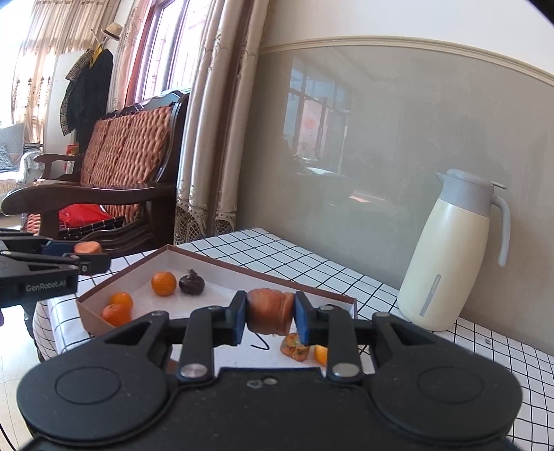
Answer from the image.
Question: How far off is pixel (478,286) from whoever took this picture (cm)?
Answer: 40.7 cm.

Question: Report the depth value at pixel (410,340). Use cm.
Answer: Looks like 7.3 cm.

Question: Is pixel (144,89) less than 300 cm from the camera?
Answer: Yes

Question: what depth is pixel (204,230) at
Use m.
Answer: I'd say 0.760 m.

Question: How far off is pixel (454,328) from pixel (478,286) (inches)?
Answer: About 4.4 in, straight-line.

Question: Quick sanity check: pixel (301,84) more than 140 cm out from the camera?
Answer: No

